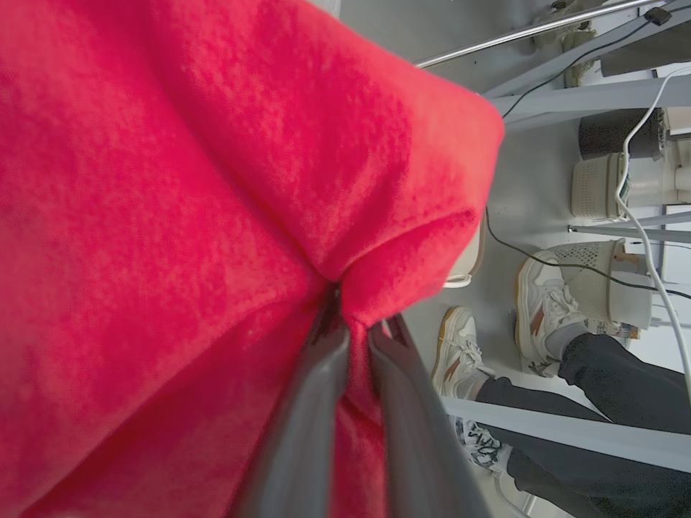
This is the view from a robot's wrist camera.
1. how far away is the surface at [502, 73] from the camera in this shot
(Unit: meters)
About 1.20 m.
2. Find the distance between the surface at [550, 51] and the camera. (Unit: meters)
That's 1.30 m.
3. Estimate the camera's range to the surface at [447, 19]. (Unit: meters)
Roughly 1.02 m from the viewpoint.
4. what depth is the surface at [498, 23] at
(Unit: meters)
The depth is 1.21 m.
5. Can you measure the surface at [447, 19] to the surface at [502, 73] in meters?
roughly 0.30 m
